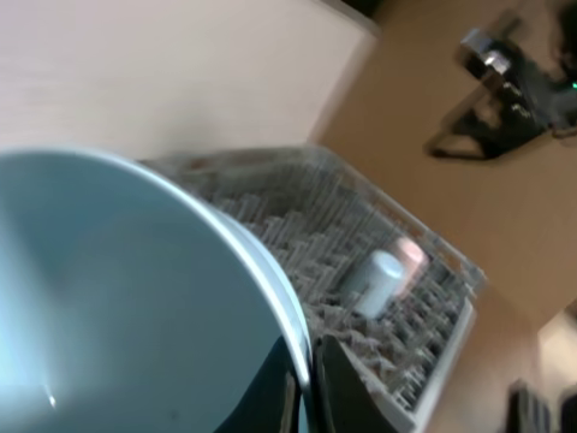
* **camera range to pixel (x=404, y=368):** 55.9 centimetres
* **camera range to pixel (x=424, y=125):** 97.8 centimetres
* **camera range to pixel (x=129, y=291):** 12.9 centimetres
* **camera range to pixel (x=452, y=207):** 98.5 centimetres
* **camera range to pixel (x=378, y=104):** 102.7 centimetres
